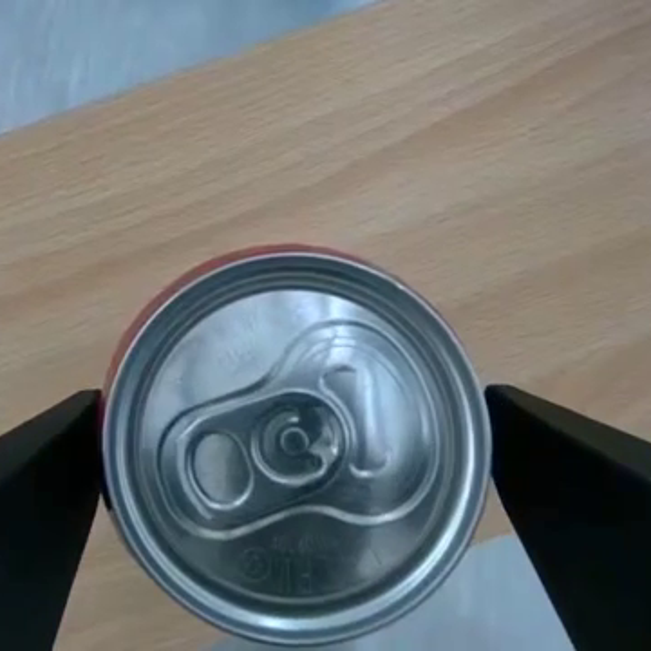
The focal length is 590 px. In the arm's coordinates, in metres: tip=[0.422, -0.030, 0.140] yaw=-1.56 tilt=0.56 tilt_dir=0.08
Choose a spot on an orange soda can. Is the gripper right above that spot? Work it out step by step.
Orange soda can: at (293, 443)
Spot straight below the gripper: (297, 425)
Error right in the picture ≈ -0.001 m
Error up in the picture ≈ -0.004 m
Picture right, in the arm's axes = (cos(yaw), sin(yaw)) = (cos(-1.56), sin(-1.56)) = (0.011, -1.000)
Picture up, in the arm's axes = (-sin(yaw), cos(yaw)) = (1.000, 0.011)
Move = error right × picture right + error up × picture up = -0.001 × (0.011, -1.000) + (-0.004) × (1.000, 0.011) = (-0.004, 0.001) m
Goal = tip + move = (0.422, -0.030) + (-0.004, 0.001) = (0.418, -0.029) m
Distance to move = √((-0.004)² + 0.001²) = 0.004 m
Lined up (within 0.02 m)? 0.004 < 0.02, so yes
